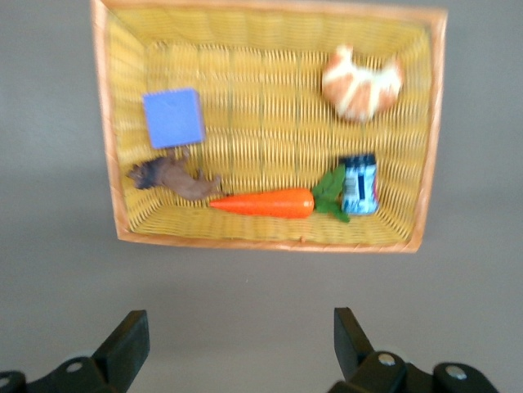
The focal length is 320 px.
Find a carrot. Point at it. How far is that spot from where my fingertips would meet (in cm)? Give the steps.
Where the fingertips would meet: pixel (242, 313), depth ≈ 16.4 cm
Carrot: pixel (292, 202), depth ≈ 42.2 cm
Forward = object depth − fingertip depth = 42.2 − 16.4 = 25.8 cm
Right of the fingertips ≈ 5.0 cm
Down from the fingertips ≈ -5.3 cm
Distance = √(forward² + right² + down²) = √(25.8² + 5.0² + (-5.3)²) = 26.8 cm
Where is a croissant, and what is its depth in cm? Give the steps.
Position in the image: (360, 92)
Edges: (323, 76), (397, 96)
Apparent size = √((397 − 323)² + (96 − 76)²) = 77 px
Actual size ≈ 9.4 cm
Depth = focal length × actual size ÷ apparent size = 320 × 9.4 ÷ 77 = 39.1 cm
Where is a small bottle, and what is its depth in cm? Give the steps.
Position in the image: (360, 201)
Edges: (360, 155), (360, 214)
Apparent size = 214 − 155 = 59 px
Actual size ≈ 7.5 cm
Depth = focal length × actual size ÷ apparent size = 320 × 7.5 ÷ 59 = 40.7 cm
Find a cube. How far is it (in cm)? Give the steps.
Position in the image: (173, 110)
Edges: (170, 90), (179, 145)
Apparent size = √((179 − 170)² + (145 − 90)²) = 56 px
Actual size ≈ 6.3 cm
Depth = focal length × actual size ÷ apparent size = 320 × 6.3 ÷ 56 = 36.0 cm
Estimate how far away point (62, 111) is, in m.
0.431
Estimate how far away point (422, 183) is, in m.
0.398
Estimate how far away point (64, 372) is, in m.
0.100
